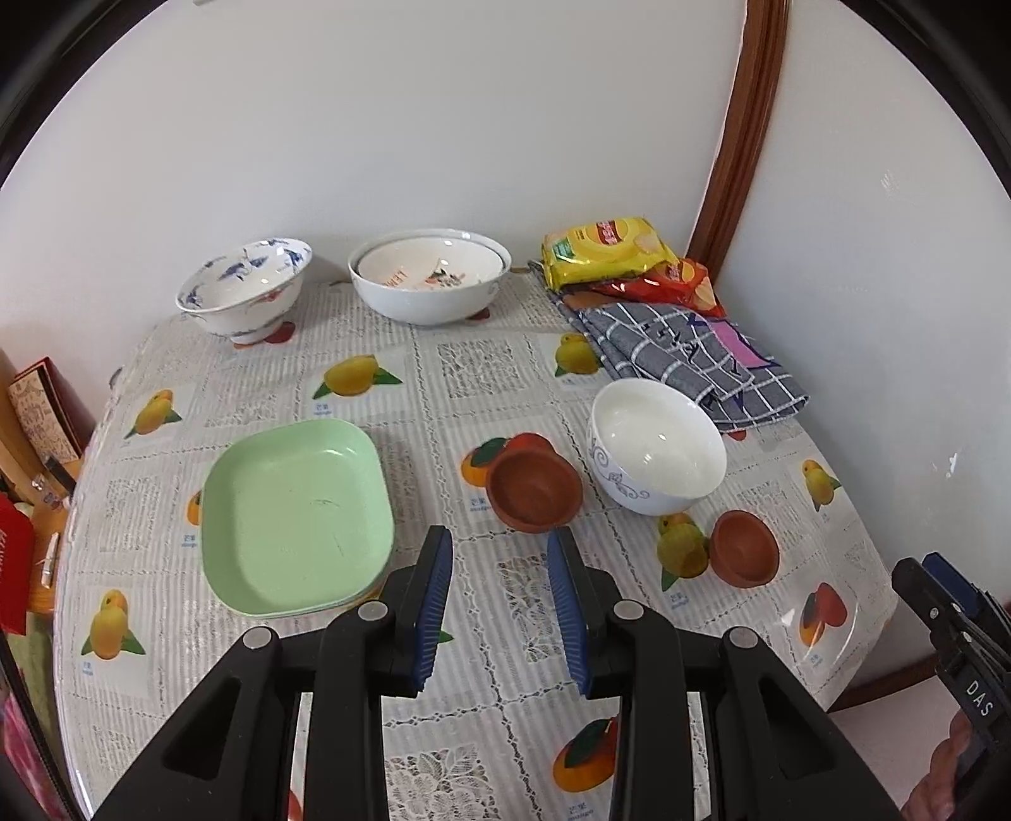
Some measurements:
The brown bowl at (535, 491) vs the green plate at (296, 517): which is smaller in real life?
brown bowl
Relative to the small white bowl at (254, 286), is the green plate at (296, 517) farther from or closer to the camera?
closer
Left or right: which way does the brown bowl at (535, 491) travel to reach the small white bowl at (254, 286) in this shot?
left
